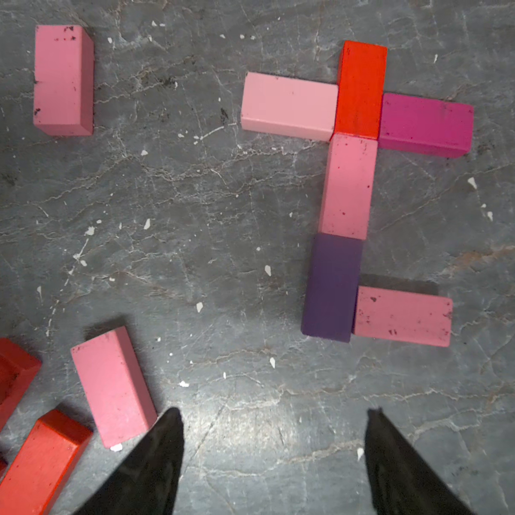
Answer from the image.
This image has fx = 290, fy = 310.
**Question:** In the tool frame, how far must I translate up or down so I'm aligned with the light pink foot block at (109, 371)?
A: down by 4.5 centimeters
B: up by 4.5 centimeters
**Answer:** A

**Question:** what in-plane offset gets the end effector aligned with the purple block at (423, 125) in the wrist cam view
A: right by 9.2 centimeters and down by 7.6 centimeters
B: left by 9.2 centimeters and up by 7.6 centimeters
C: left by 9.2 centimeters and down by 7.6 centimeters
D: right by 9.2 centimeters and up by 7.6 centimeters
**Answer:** D

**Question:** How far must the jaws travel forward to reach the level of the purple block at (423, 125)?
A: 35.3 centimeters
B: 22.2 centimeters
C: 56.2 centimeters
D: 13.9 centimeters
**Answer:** D

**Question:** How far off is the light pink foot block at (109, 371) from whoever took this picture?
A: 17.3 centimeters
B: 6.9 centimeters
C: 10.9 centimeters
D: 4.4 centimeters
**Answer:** A

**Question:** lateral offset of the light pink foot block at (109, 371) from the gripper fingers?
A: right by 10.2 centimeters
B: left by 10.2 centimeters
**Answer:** B

